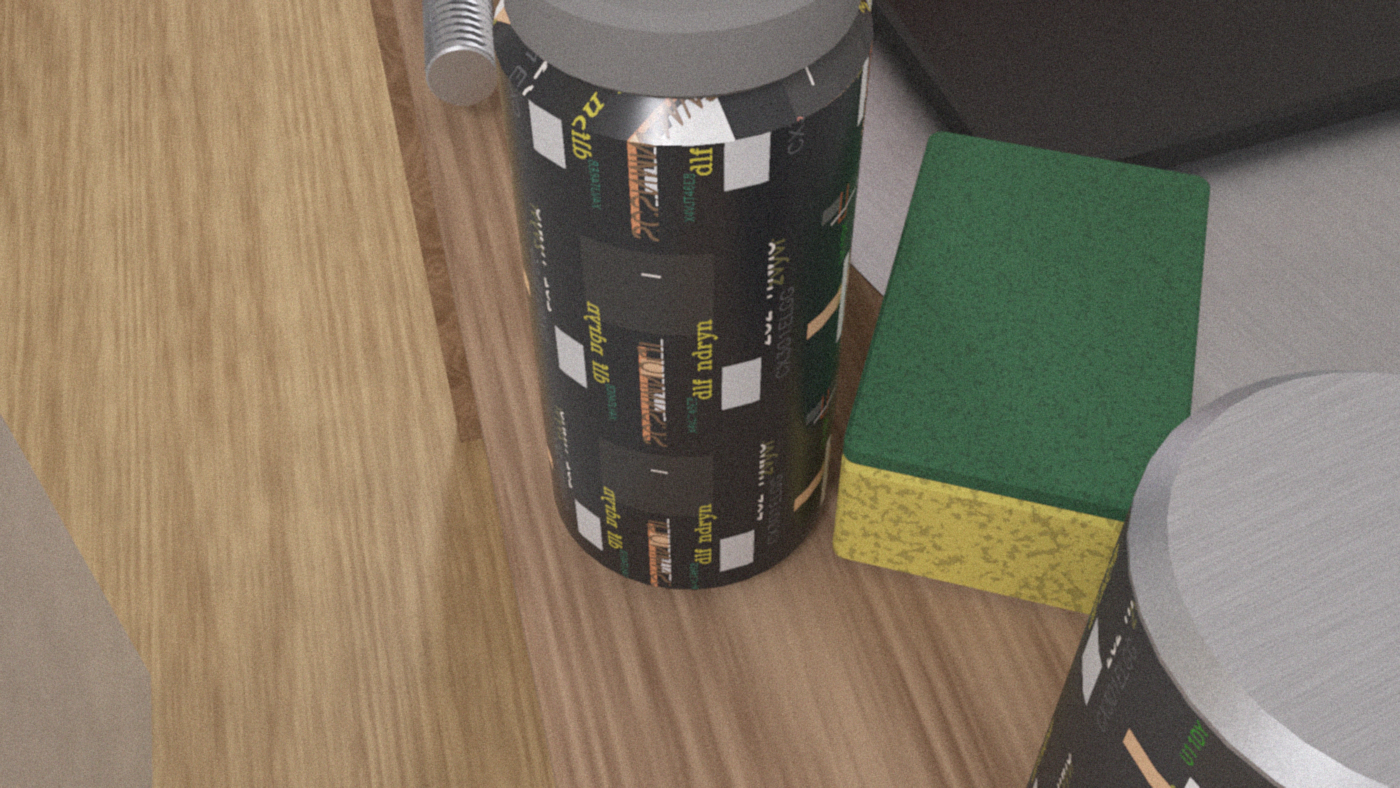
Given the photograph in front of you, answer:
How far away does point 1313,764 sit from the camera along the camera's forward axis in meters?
0.169

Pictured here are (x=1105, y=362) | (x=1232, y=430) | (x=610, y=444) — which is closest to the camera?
(x=1232, y=430)

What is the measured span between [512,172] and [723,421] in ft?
0.191

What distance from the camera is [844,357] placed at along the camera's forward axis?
1.169ft

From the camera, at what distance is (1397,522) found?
0.189 m

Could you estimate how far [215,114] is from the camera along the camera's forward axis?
1.455 meters

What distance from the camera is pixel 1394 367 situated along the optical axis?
353 millimetres

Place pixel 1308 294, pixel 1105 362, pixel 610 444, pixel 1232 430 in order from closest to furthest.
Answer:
1. pixel 1232 430
2. pixel 610 444
3. pixel 1105 362
4. pixel 1308 294

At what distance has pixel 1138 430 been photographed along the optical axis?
289mm

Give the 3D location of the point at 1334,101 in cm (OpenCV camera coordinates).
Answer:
(17.4, -8.0, 40.2)

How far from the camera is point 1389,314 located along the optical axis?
364mm

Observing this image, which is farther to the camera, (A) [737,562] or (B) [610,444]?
(A) [737,562]

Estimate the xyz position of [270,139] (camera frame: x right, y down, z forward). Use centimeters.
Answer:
(-41.8, -24.8, 142.9)

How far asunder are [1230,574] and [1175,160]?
23.6 cm

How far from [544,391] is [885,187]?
147 mm

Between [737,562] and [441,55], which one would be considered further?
[441,55]

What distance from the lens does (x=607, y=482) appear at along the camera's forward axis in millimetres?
285

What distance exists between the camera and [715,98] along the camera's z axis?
0.215 metres

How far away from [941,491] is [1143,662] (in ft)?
0.341

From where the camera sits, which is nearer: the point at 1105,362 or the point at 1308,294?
the point at 1105,362

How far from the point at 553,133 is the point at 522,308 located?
0.147m

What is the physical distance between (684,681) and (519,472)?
6.6cm

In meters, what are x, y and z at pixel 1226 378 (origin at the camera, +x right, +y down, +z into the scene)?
(0.126, -0.004, 0.351)
